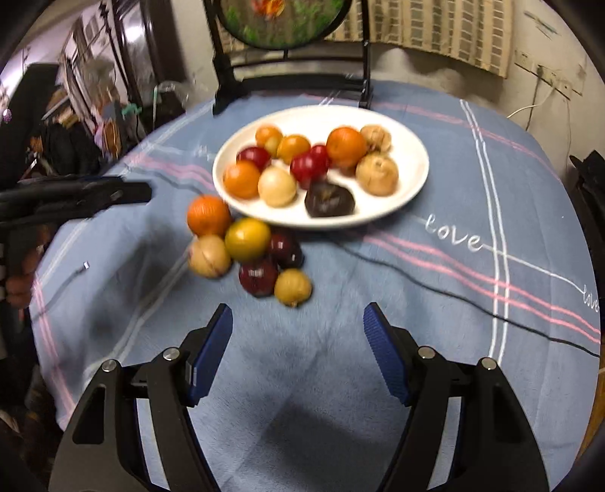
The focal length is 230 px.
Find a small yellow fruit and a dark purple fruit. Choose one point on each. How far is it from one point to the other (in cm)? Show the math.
Small yellow fruit: pixel (208, 257), depth ≈ 18.9 cm
Dark purple fruit: pixel (259, 275), depth ≈ 17.9 cm
Difference in the image plane ≈ 4.9 cm
Depth difference = 18.9 - 17.9 = 1.0 cm
Straight-line distance = sqrt(difference in the image plane^2 + depth difference^2) = sqrt(4.9^2 + 1.0^2) = 5.0 cm
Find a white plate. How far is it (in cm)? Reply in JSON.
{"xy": [314, 122], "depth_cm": 32.3}
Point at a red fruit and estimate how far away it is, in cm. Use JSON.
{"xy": [257, 156], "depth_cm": 24.2}
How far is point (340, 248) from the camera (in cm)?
20.4
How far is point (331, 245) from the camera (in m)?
0.206
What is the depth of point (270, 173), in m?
0.218
